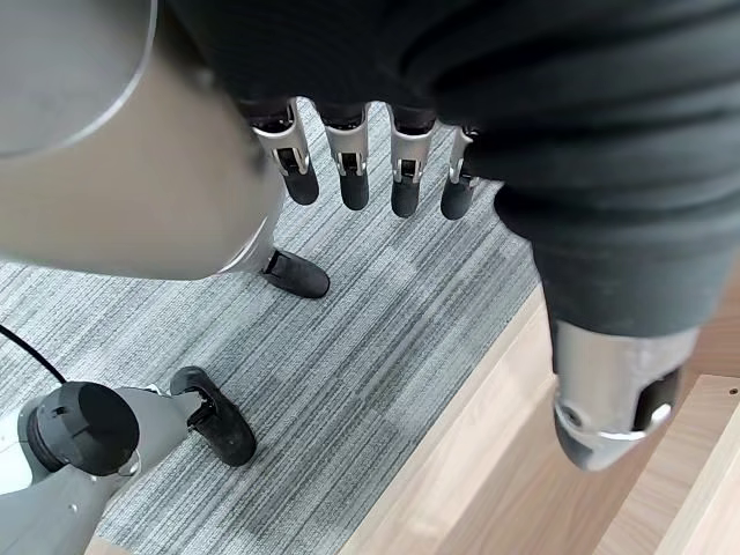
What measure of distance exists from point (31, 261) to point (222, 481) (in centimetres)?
57.8

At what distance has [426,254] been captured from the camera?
65.5 cm

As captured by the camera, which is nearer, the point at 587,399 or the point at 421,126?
the point at 587,399

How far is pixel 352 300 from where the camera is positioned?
0.630m

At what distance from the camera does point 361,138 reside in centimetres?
13.0

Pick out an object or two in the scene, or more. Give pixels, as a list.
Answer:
- grey carpet (383, 347)

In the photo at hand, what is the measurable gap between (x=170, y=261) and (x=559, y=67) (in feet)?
0.435

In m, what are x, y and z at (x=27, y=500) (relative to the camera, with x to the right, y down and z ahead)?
(-0.241, 0.139, 0.245)

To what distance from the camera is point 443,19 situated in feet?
0.150

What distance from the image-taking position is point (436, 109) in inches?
2.39

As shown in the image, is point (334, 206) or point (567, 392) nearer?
point (567, 392)

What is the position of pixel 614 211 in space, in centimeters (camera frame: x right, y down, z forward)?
(3.1, -1.1, 4.7)

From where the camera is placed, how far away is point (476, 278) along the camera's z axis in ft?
2.174

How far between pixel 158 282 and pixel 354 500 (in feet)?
1.574

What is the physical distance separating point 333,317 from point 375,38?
0.578m

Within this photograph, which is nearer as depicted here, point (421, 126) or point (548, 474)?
point (421, 126)

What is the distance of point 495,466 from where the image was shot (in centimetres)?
56.5

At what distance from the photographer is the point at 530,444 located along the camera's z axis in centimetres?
57.6
